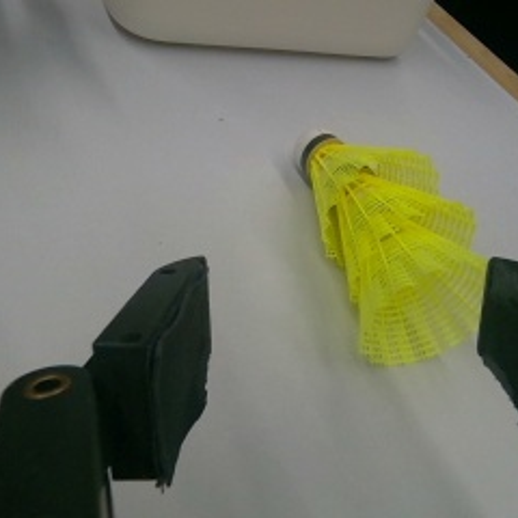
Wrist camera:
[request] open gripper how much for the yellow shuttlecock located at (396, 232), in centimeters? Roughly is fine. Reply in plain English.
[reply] The width of the yellow shuttlecock located at (396, 232) is 7 cm.
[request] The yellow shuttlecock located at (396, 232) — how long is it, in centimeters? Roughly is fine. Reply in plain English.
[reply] At its longest, the yellow shuttlecock located at (396, 232) measures roughly 10 cm.
